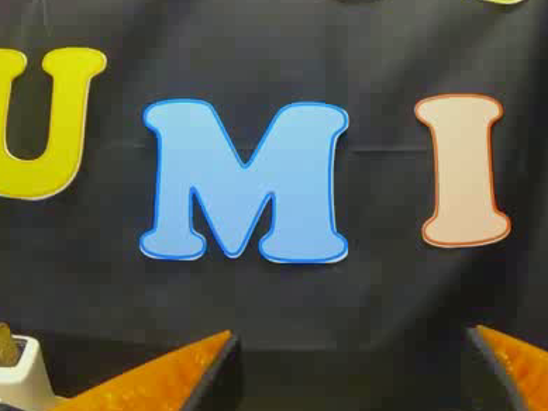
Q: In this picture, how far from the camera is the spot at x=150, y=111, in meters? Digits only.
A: 0.784
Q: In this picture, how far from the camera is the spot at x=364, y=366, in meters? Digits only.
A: 0.758
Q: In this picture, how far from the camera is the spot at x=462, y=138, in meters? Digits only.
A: 0.765
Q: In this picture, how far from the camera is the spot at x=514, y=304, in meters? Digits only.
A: 0.747
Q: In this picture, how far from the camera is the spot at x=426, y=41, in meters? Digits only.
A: 0.784
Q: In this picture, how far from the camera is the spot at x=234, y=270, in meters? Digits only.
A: 0.774
